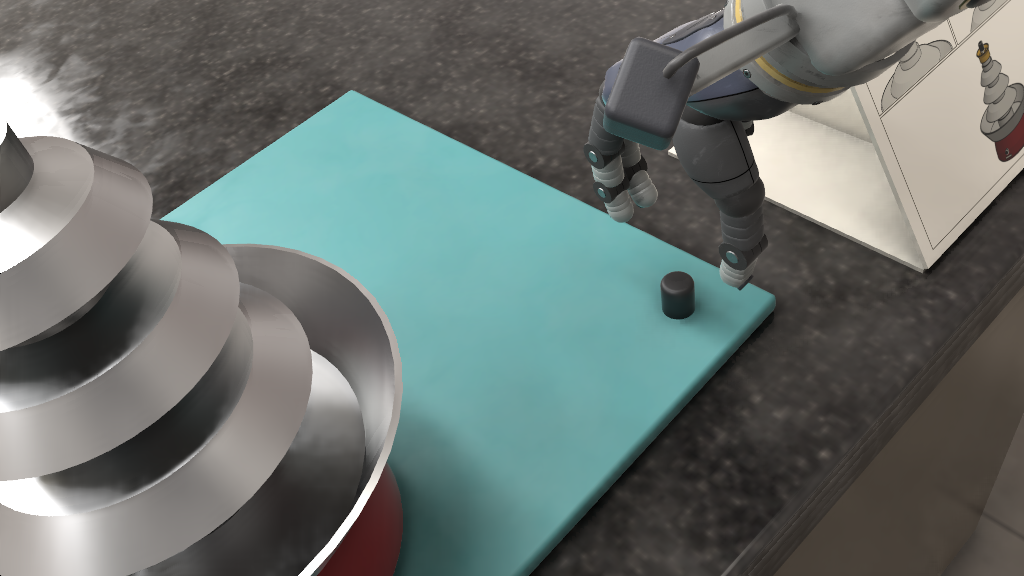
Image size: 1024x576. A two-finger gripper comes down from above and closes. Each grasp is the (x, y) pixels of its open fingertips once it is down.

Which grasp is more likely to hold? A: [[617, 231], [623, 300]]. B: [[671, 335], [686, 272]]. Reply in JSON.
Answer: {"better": "B", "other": "misses"}

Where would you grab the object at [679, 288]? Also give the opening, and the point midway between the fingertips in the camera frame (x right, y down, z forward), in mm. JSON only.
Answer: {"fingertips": [[643, 304], [713, 301]], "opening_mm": 40, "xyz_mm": [95, 8, 515]}

